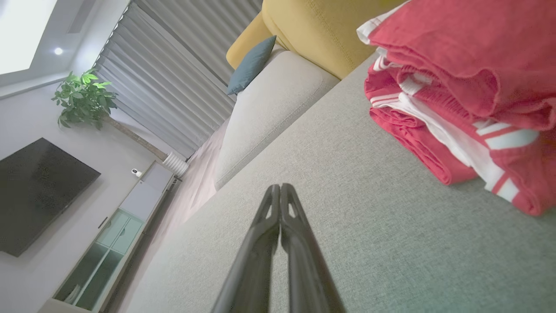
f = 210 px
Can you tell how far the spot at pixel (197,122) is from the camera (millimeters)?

3907 mm

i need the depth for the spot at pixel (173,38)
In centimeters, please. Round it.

317 cm

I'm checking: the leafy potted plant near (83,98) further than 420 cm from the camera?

No

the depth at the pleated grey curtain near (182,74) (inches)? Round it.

136 in

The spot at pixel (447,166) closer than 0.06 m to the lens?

No

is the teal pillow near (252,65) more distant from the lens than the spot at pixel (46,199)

No

